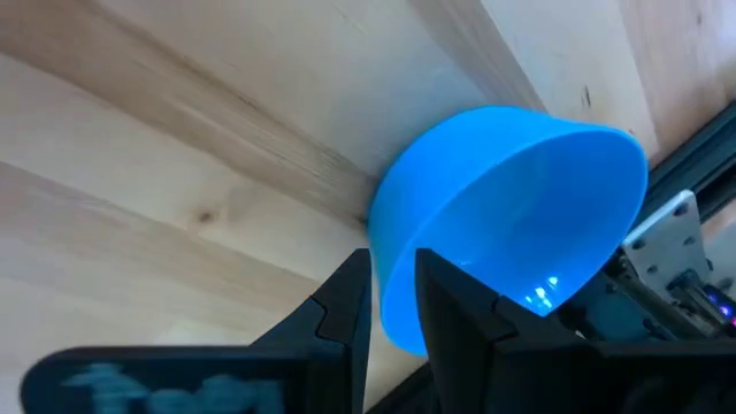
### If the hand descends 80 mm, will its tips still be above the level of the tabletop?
no

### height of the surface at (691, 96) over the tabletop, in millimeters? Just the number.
0

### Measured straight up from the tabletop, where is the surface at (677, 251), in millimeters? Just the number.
15

